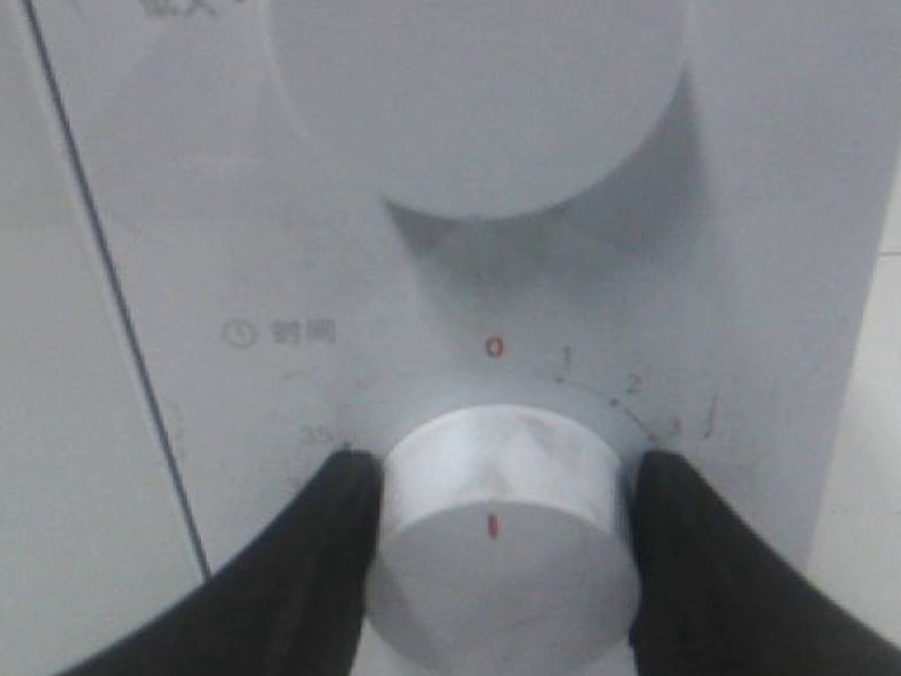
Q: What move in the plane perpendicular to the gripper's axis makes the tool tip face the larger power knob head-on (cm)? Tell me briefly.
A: 0.3cm left and 6.5cm up.
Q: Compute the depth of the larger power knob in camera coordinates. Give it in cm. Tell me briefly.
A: Roughly 7.6cm from the viewpoint.
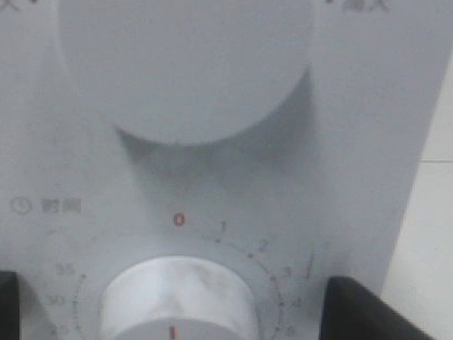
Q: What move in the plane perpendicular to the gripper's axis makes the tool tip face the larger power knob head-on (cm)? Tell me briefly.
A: 0.1cm right and 6.4cm up.
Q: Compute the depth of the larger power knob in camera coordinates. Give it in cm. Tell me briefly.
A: Roughly 7.5cm from the viewpoint.
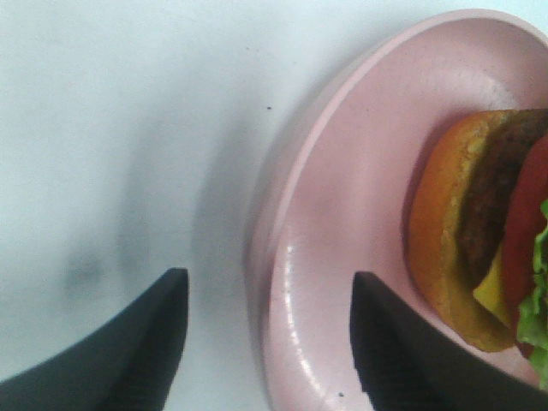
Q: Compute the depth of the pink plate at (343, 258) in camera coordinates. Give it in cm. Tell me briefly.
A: Roughly 16.3cm from the viewpoint.
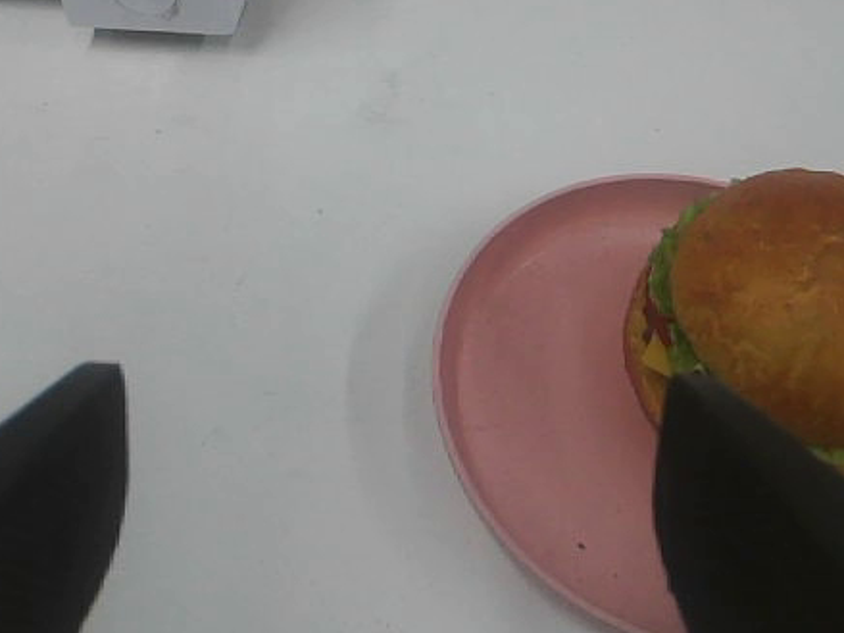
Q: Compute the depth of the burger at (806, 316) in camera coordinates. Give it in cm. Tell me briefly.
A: Roughly 31.8cm from the viewpoint.
